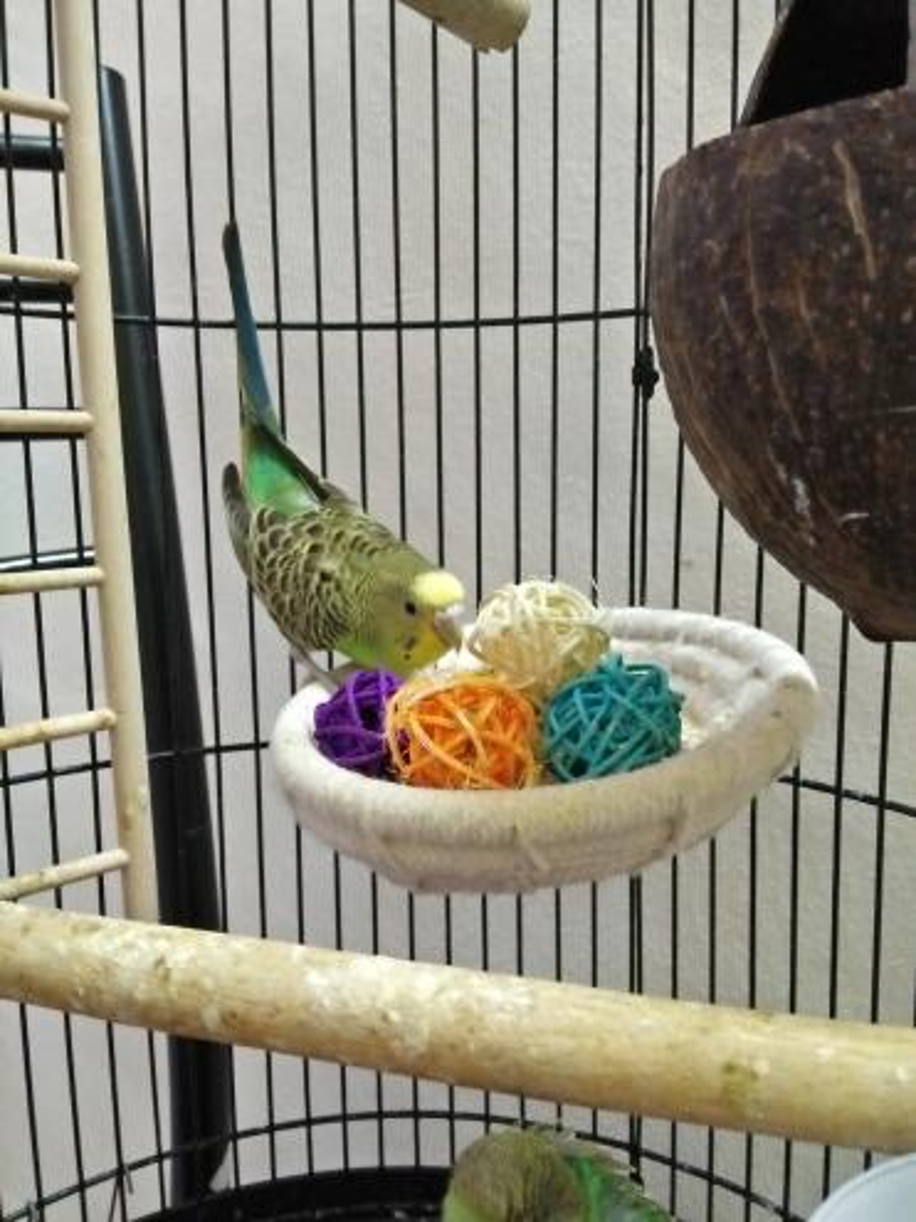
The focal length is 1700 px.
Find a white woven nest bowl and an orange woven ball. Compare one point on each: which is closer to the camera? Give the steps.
White woven nest bowl: at (574, 815), depth ~ 32.2 cm
Orange woven ball: at (462, 734), depth ~ 36.3 cm
Compare the depths: 32.2 < 36.3
Closer to the camera: white woven nest bowl
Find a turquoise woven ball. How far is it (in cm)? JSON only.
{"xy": [613, 722], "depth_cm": 35.4}
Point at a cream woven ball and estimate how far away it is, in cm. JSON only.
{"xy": [539, 635], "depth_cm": 38.9}
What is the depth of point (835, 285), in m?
0.241
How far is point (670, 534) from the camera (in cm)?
54.6
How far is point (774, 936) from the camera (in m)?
0.552
